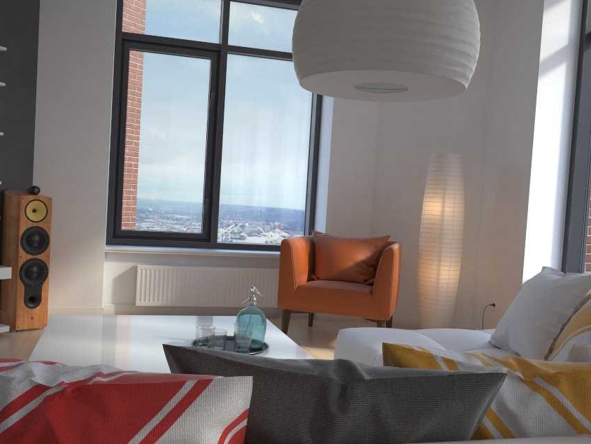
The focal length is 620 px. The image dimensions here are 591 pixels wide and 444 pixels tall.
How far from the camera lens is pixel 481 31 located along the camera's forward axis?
5.38 meters

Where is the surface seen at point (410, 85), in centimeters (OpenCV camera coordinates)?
(36, -43, 196)

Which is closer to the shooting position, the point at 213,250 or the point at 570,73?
the point at 570,73

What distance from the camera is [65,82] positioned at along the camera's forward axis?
5.06m

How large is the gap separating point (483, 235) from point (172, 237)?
2.79 meters

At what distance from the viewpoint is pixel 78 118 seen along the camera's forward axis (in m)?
5.10

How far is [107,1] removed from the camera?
202 inches

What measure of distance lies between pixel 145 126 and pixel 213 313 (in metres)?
1.83

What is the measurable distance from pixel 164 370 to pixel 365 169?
12.8 feet

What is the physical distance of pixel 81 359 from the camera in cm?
228

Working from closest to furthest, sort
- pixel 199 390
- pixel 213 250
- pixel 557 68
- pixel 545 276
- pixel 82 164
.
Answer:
1. pixel 199 390
2. pixel 545 276
3. pixel 557 68
4. pixel 82 164
5. pixel 213 250

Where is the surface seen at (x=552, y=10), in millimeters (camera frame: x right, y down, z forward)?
(1937, -1592, 4732)

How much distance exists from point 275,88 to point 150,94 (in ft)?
3.89

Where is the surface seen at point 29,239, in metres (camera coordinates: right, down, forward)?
(-1.96, 0.13, 4.54)

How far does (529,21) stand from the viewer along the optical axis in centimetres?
487

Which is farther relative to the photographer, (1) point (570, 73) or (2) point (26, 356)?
(1) point (570, 73)

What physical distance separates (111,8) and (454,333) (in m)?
3.82

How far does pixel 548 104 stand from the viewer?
4.76 meters

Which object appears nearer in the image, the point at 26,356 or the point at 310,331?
the point at 26,356

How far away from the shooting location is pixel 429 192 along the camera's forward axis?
509cm

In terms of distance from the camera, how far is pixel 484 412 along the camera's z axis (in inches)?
39.5

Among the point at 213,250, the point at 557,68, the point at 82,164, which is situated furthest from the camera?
the point at 213,250

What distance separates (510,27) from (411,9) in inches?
149
